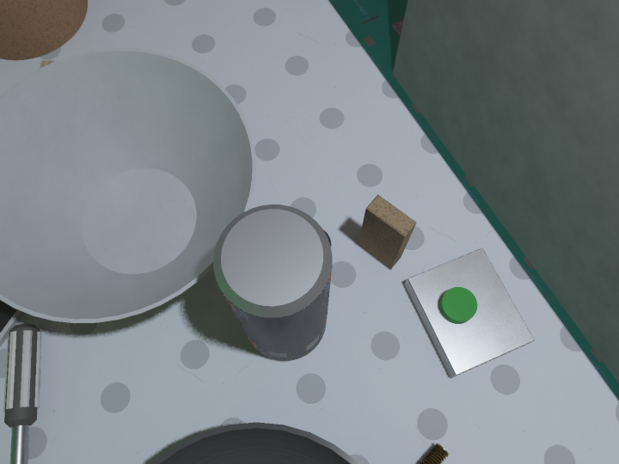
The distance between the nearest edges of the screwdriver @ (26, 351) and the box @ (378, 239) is 0.21 meters.
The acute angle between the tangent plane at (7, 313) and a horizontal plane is 0 degrees.
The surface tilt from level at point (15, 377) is 8 degrees.
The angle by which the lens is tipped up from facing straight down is 21 degrees.
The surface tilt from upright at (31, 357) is 24 degrees.
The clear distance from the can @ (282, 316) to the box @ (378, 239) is 0.05 meters.
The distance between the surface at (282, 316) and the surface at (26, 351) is 0.20 meters.
